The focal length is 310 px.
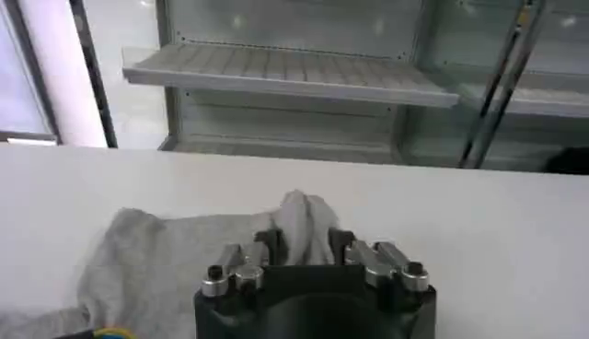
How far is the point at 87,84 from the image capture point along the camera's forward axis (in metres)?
1.46

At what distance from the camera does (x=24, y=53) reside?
1.37 metres

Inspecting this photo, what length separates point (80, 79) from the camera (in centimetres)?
144.9

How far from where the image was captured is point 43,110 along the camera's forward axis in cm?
152.3

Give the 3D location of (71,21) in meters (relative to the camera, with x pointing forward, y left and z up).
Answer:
(1.301, 0.979, 0.662)

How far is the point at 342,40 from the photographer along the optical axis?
34.18 inches

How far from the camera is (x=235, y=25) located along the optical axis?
86.0cm

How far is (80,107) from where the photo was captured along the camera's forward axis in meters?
1.53

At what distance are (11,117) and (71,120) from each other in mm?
306

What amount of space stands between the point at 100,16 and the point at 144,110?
0.854 ft

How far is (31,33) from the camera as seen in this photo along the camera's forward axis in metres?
1.33

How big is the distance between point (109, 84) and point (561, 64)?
137.3 centimetres

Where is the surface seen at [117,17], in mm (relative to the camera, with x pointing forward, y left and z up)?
(783, 469, 408)

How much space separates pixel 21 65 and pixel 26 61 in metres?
0.06

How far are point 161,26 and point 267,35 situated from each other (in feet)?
0.93

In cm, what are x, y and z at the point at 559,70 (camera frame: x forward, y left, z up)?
(94.4, -81.7, 32.7)

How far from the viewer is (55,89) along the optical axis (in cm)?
147.6
